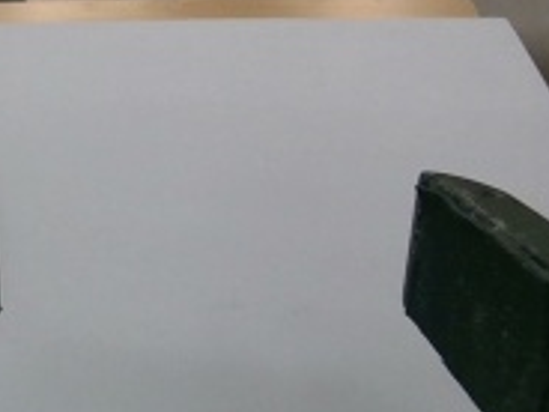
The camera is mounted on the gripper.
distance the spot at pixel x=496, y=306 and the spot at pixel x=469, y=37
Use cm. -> about 29.6 centimetres
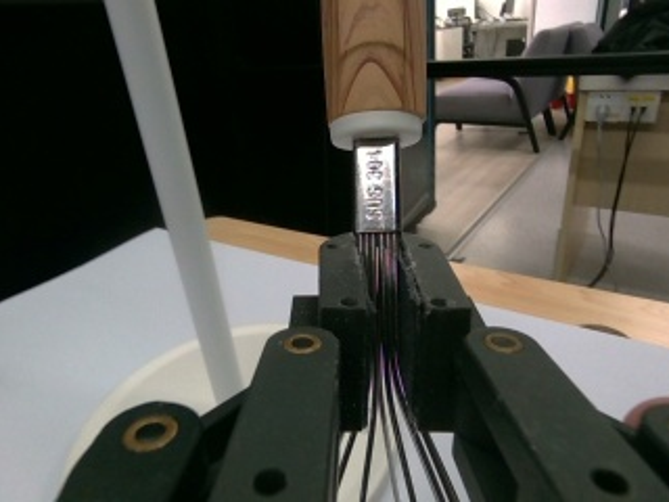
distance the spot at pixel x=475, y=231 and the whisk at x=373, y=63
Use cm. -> about 209.0 centimetres
